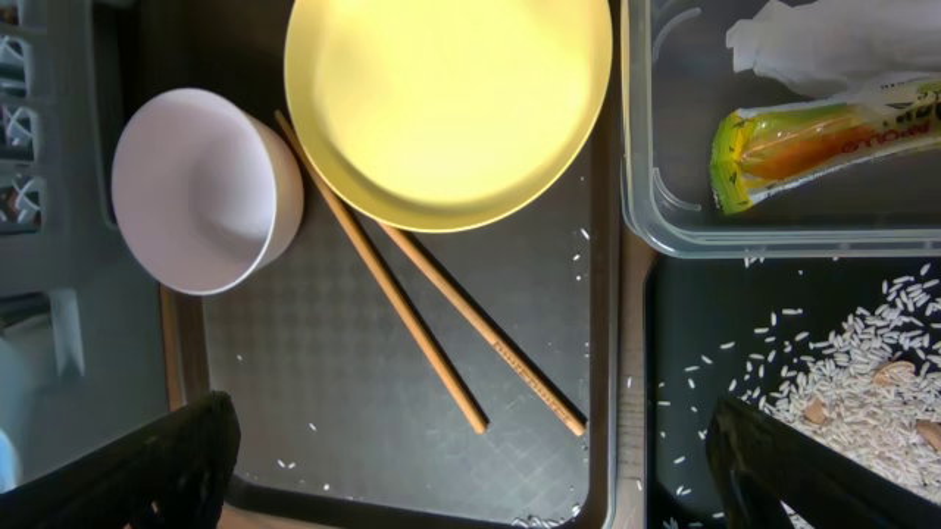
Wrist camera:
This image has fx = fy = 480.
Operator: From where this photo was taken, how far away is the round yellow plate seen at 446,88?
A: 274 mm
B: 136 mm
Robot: A: 274 mm
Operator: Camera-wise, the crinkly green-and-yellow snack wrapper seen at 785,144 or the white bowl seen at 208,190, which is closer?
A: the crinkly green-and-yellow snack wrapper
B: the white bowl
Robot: A: the crinkly green-and-yellow snack wrapper
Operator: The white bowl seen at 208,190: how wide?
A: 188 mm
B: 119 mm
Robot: B: 119 mm
